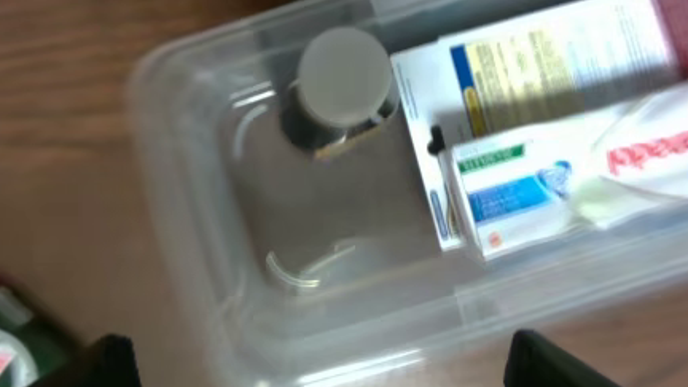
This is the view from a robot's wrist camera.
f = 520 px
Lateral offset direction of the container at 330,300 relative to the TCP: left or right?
right
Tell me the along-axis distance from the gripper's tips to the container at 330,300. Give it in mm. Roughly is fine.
approximately 152 millimeters
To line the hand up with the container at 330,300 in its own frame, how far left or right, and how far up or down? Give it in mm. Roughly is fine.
right 13 millimeters, down 112 millimeters
